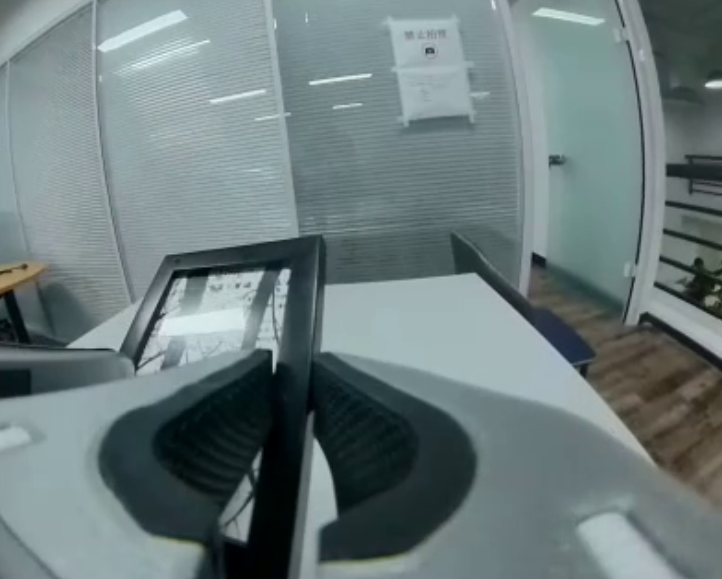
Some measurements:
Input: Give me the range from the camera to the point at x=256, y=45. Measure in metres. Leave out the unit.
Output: 0.924
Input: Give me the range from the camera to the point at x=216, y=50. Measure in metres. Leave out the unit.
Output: 0.906
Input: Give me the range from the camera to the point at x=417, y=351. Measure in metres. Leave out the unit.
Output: 0.550
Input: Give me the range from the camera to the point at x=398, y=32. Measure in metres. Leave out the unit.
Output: 0.966
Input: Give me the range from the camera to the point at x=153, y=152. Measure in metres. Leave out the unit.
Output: 1.086
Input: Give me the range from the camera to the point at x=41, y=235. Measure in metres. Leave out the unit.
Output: 1.227
